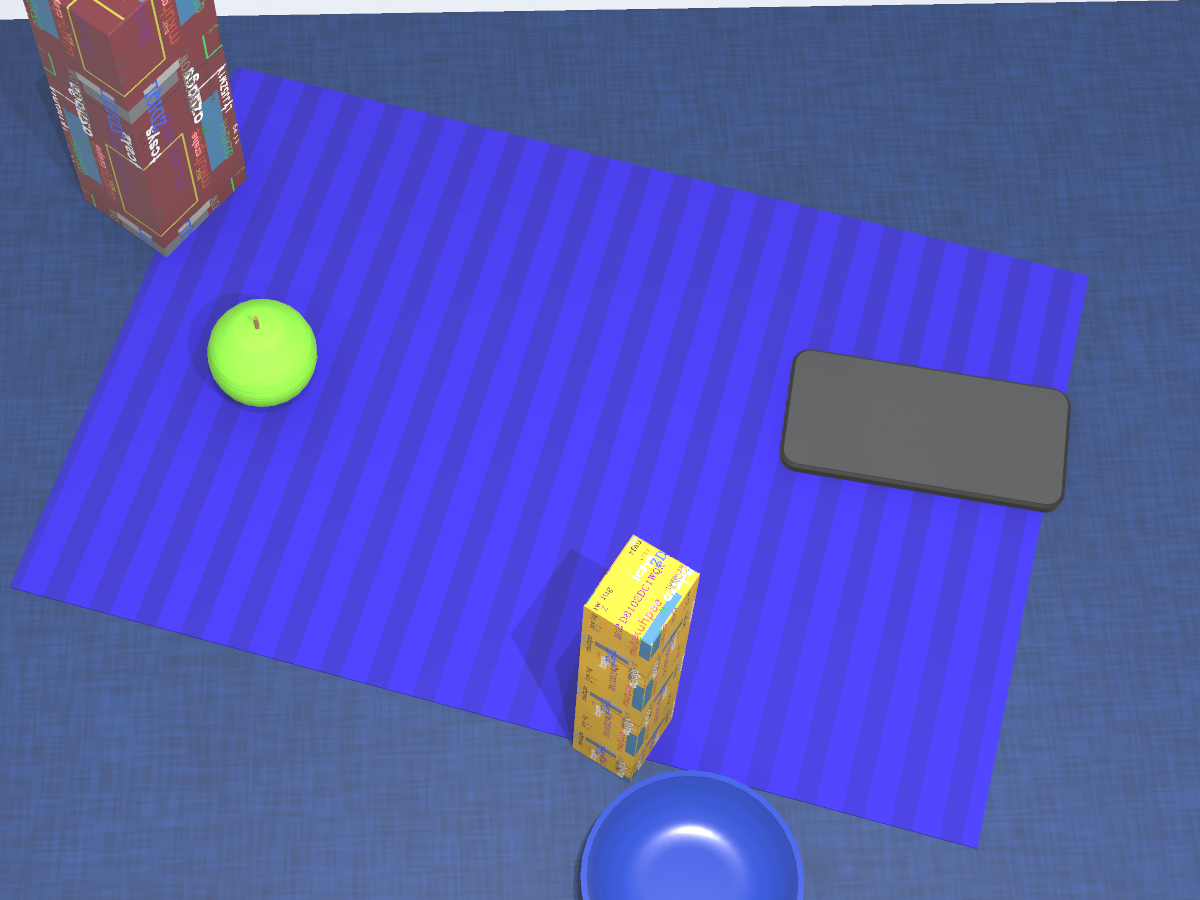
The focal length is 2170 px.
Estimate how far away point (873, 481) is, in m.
1.212
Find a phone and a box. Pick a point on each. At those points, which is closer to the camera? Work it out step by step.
Phone: pixel (926, 430), depth ≈ 122.5 cm
Box: pixel (632, 656), depth ≈ 98.5 cm
Compare the depths: 98.5 < 122.5
Closer: box
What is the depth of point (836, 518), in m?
1.206
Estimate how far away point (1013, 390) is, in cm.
123.9
